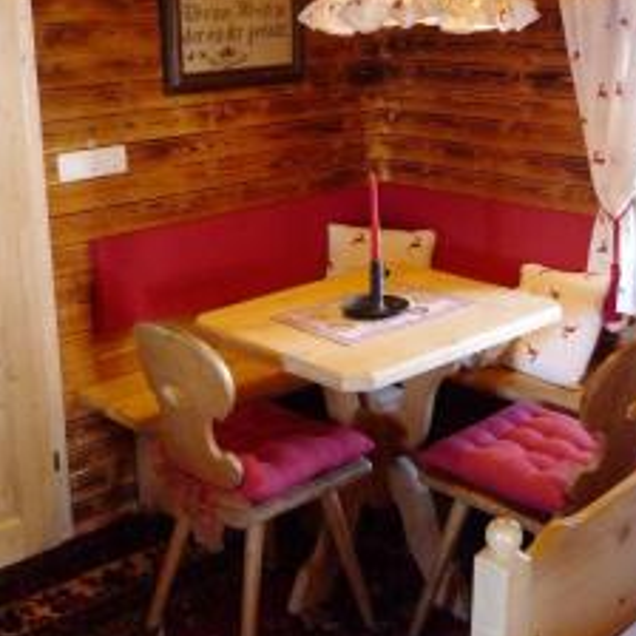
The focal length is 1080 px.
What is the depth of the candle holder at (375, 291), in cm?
279.3
